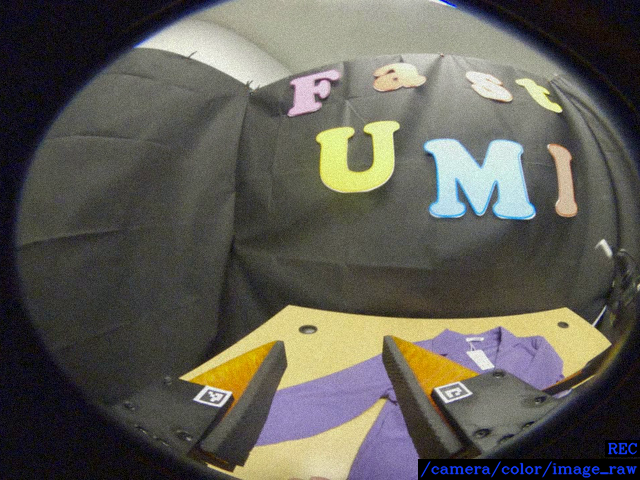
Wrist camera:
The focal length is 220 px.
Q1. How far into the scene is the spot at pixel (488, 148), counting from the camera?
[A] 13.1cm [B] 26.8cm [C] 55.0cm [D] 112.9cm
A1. C

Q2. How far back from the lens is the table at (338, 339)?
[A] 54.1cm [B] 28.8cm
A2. A

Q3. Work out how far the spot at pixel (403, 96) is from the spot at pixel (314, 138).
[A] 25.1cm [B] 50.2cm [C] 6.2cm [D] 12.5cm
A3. B

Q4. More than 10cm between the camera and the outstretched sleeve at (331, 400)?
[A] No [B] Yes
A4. B

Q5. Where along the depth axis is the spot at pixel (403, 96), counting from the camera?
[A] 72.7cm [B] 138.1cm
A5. A

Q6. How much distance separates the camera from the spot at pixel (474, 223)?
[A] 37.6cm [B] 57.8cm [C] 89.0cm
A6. B

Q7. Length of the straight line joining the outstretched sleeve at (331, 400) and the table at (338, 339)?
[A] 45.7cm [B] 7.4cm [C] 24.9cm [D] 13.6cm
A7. C

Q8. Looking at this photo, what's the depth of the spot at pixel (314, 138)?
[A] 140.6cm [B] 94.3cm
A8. B

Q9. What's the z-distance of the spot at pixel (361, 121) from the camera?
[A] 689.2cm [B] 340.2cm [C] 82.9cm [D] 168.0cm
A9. C

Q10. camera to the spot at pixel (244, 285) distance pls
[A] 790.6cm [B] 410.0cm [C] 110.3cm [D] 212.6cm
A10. C

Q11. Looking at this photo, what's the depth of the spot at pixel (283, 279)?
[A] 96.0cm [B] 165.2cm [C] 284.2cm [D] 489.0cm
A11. A

